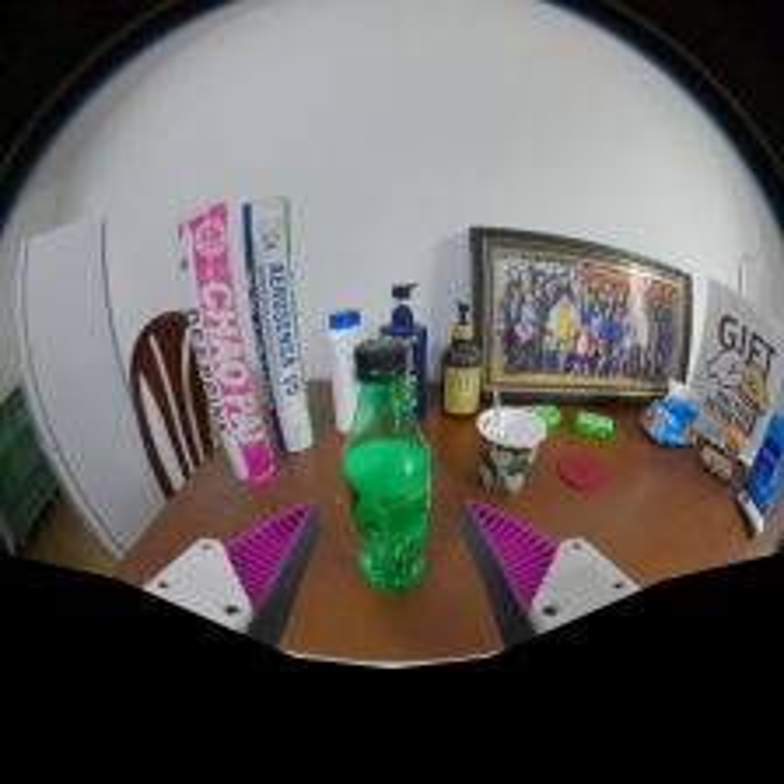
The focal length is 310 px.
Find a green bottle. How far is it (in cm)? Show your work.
Location: (386, 453)
Edges: (344, 465), (428, 465)
Span in pixels = 428 - 344 = 84 px
Physical span ≈ 5.7 cm
Distance from the camera = focal length × physical span / span in pixels = 310 × 5.7 / 84 = 21.0 cm
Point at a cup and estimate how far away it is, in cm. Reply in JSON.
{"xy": [509, 453], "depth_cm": 34.1}
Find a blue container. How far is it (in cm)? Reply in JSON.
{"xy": [404, 327], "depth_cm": 49.9}
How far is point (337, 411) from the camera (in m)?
0.527
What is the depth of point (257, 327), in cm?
39.6
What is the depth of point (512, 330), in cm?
56.9
